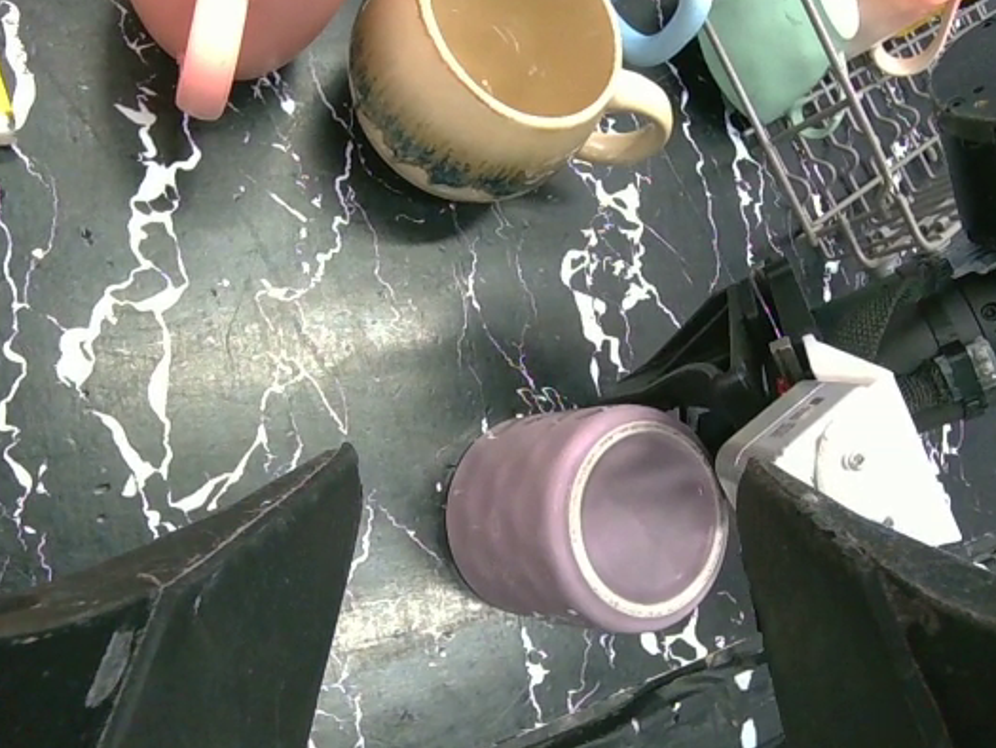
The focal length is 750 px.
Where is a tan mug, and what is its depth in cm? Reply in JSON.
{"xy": [460, 118], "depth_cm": 26.0}
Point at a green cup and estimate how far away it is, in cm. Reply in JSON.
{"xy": [759, 18], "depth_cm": 38.7}
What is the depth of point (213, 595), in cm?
8.8
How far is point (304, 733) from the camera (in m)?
0.121
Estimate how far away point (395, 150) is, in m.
0.286
